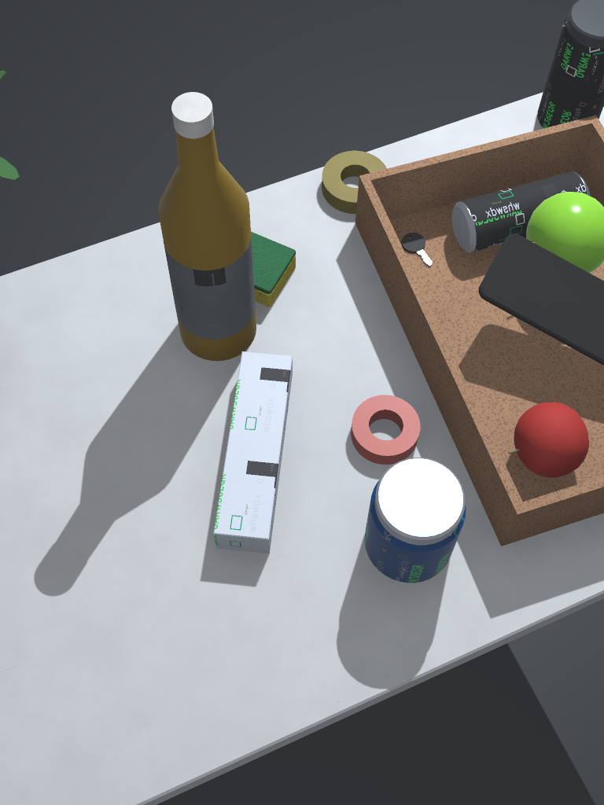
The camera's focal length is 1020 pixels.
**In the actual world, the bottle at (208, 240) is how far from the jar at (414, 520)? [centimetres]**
28.1 centimetres

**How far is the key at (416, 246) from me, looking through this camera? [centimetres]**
105.7 centimetres

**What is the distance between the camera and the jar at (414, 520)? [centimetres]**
80.8 centimetres

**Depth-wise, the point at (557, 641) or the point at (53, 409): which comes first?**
The point at (53, 409)

